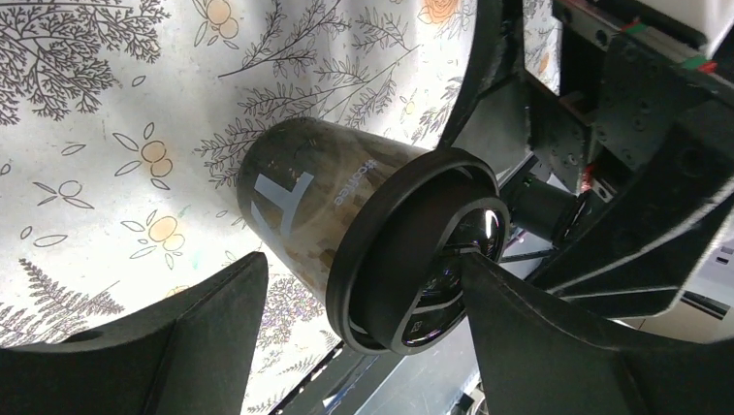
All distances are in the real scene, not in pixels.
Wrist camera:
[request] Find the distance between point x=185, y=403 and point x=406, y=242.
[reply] 3.0 in
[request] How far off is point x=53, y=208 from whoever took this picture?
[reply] 5.9 in
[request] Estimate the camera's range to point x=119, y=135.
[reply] 6.1 in
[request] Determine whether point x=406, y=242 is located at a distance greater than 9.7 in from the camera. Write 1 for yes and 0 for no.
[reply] 0
